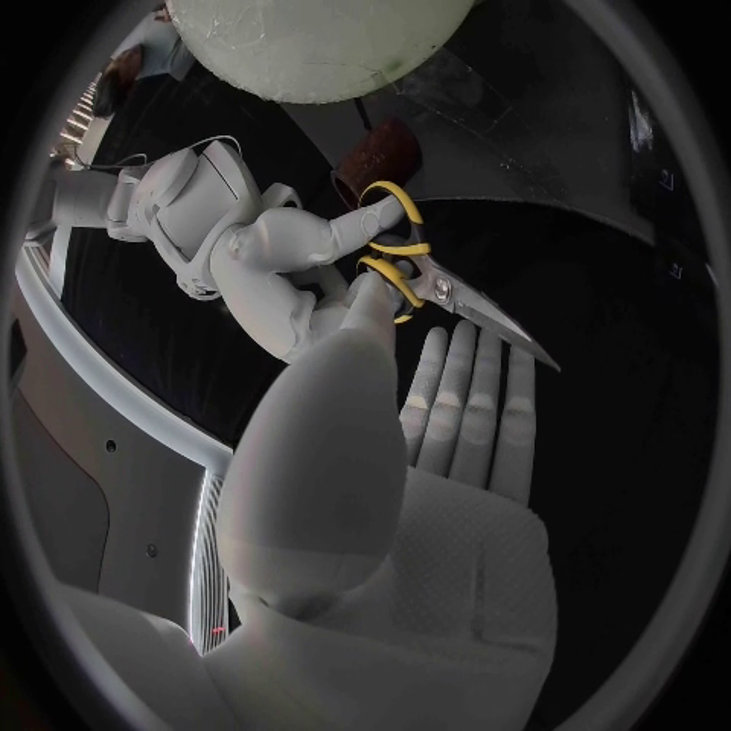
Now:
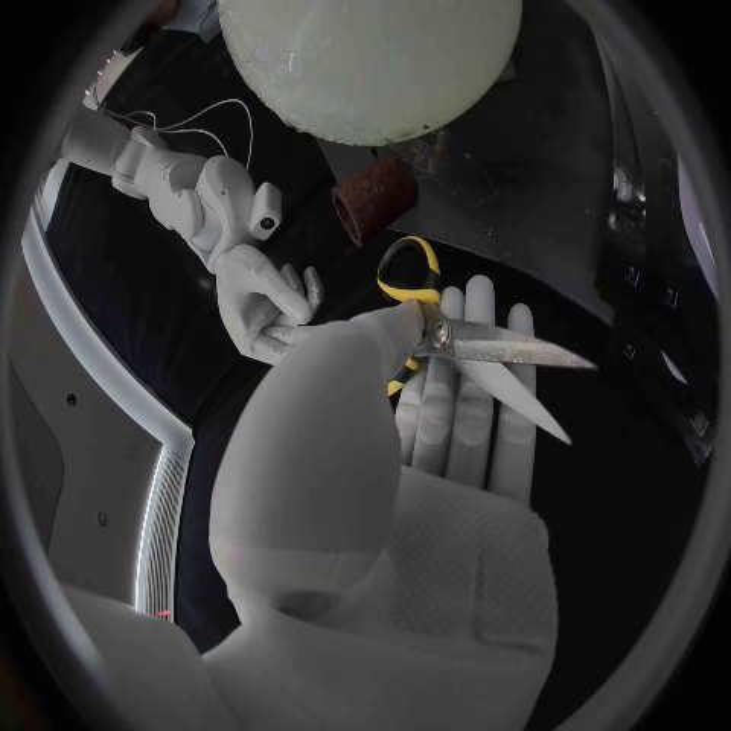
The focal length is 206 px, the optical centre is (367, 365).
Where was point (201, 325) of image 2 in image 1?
[228, 347]
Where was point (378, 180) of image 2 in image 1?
[376, 148]
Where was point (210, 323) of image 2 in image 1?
[237, 343]
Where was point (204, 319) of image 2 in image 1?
[230, 340]
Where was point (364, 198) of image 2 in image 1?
[365, 170]
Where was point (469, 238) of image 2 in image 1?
[485, 184]
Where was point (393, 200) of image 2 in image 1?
[396, 165]
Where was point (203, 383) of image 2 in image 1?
[238, 402]
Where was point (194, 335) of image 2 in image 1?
[222, 359]
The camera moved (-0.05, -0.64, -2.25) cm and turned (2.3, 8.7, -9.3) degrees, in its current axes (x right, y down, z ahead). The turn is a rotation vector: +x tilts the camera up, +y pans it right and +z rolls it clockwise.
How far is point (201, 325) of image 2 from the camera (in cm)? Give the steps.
In image 1: (228, 347)
Lens distortion: too large to triangulate
Estimated depth ≈ 99.5 cm
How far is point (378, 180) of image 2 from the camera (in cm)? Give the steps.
In image 1: (376, 148)
Lens distortion: too large to triangulate
Estimated depth ≈ 23.8 cm
